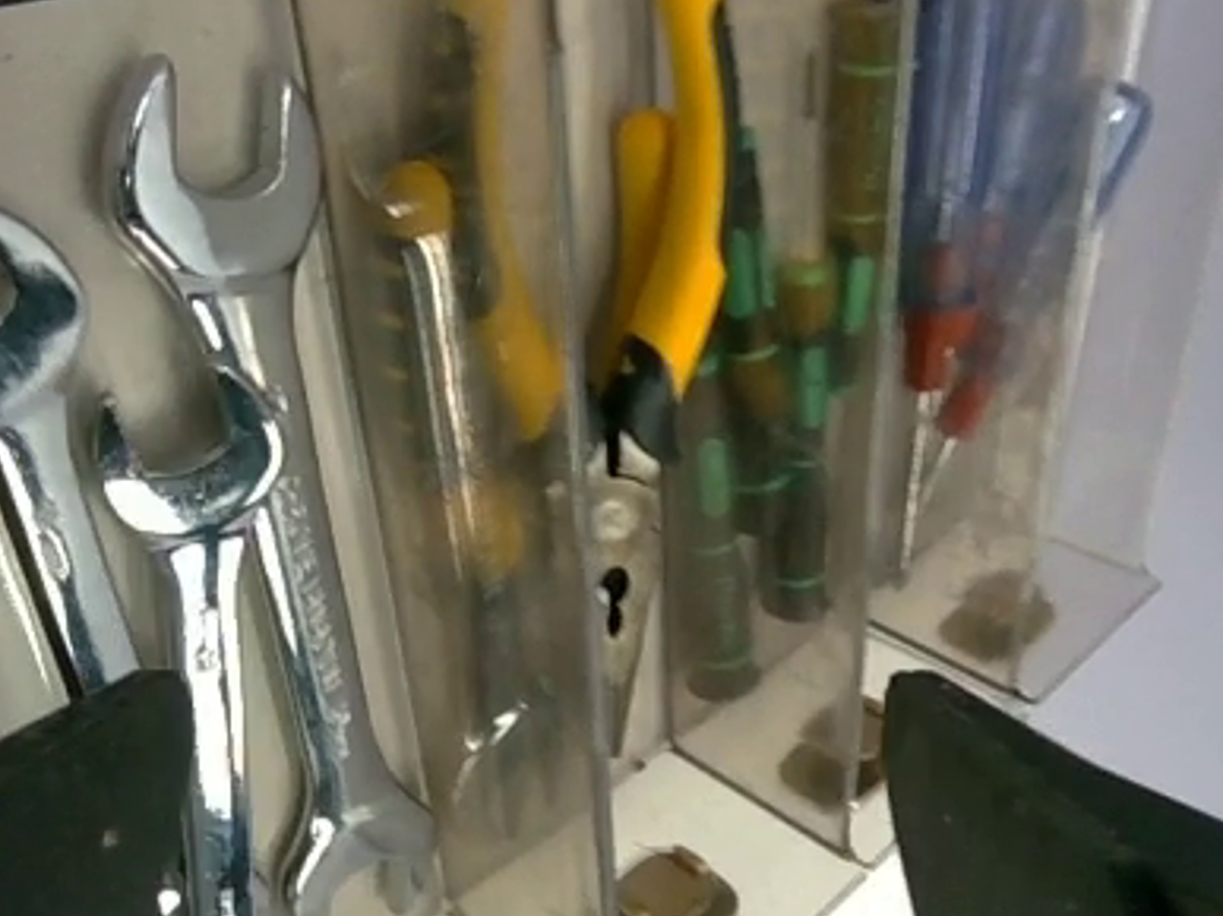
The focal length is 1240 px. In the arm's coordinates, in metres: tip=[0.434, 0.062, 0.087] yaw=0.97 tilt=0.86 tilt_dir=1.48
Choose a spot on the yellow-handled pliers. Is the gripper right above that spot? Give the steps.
Yellow-handled pliers: pixel (668, 165)
Spot straight below the gripper: (179, 486)
Offset right in the image ≈ 0.100 m
Offset up in the image ≈ 0.037 m
Image right, in the arm's axes = (cos(yaw), sin(yaw)) = (cos(0.97), sin(0.97)) = (0.565, 0.825)
Image up, in the arm's axes = (-sin(yaw), cos(yaw)) = (-0.825, 0.565)
Move = offset right × image right + offset up × image up = 0.100 × (0.565, 0.825) + 0.037 × (-0.825, 0.565) = (0.026, 0.103) m
Target = tip + move = (0.434, 0.062) + (0.026, 0.103) = (0.460, 0.165) m
Distance to move = √(0.026² + 0.103²) = 0.106 m
Lined up (within 0.02 m)? 0.106 ≥ 0.02, so no
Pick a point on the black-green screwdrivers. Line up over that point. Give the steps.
Black-green screwdrivers: pixel (778, 418)
Spot straight below the gripper: (179, 486)
Offset right in the image ≈ 0.149 m
Offset up in the image ≈ -0.030 m (measured in the arm's xy plane; from this camera angle, the point appears above the landing spot)
Image right, in the arm's axes = (cos(yaw), sin(yaw)) = (cos(0.97), sin(0.97)) = (0.565, 0.825)
Image up, in the arm's axes = (-sin(yaw), cos(yaw)) = (-0.825, 0.565)
Move = offset right × image right + offset up × image up = 0.149 × (0.565, 0.825) + (-0.030) × (-0.825, 0.565) = (0.109, 0.106) m
Target = tip + move = (0.434, 0.062) + (0.109, 0.106) = (0.543, 0.168) m
Distance to move = √(0.109² + 0.106²) = 0.152 m
Already lined up (within 0.02 m)? 0.152 ≥ 0.02, so no
